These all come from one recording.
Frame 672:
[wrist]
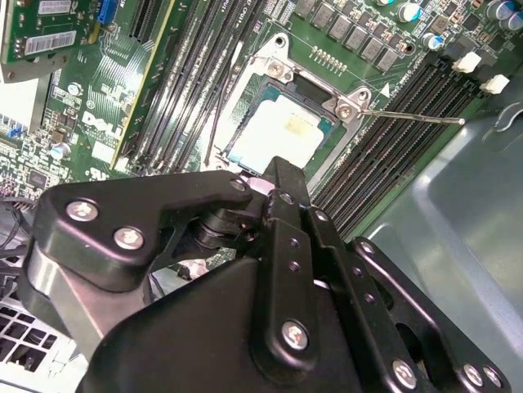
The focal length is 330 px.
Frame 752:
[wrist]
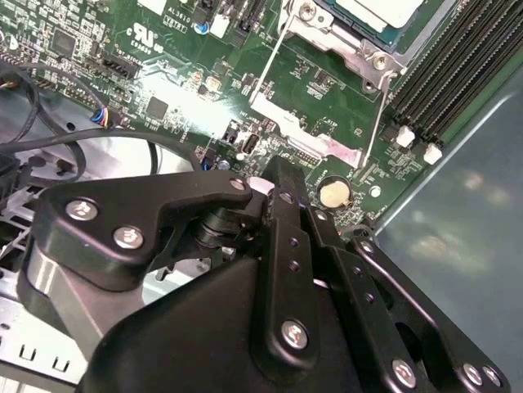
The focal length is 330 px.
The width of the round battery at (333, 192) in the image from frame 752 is 23 mm.
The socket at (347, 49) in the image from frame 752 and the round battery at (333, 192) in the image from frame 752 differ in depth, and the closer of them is the socket.
